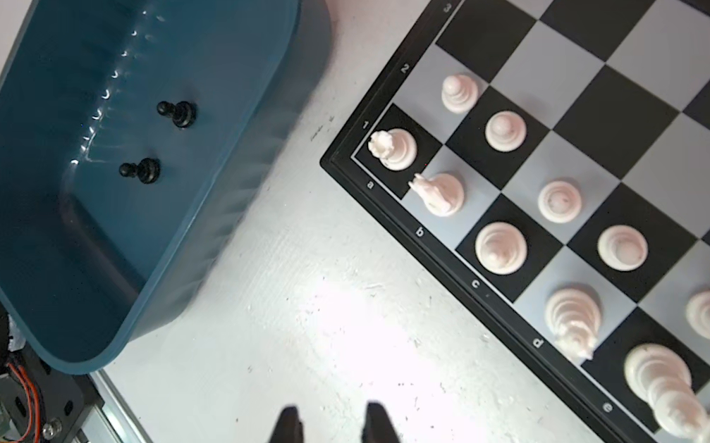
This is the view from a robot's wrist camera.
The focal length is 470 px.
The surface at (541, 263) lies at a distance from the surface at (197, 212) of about 6 inches.
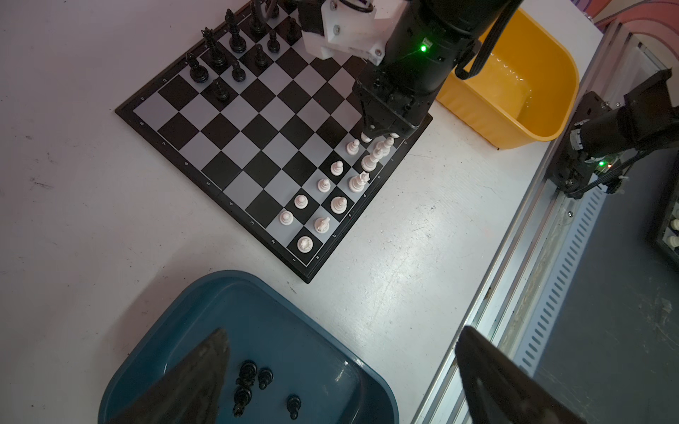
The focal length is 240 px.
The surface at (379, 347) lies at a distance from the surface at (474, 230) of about 8 inches.
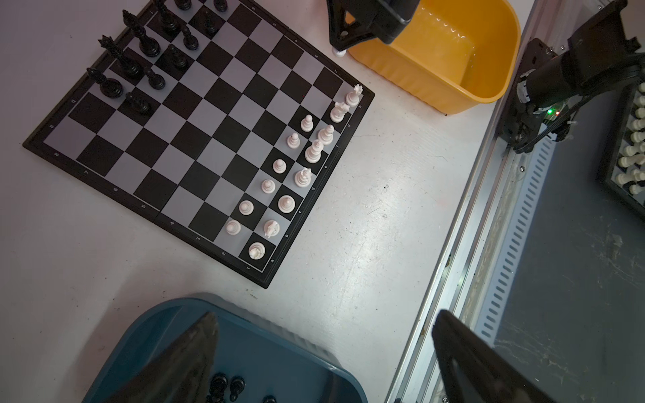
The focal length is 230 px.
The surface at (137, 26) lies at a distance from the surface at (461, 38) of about 18 inches.
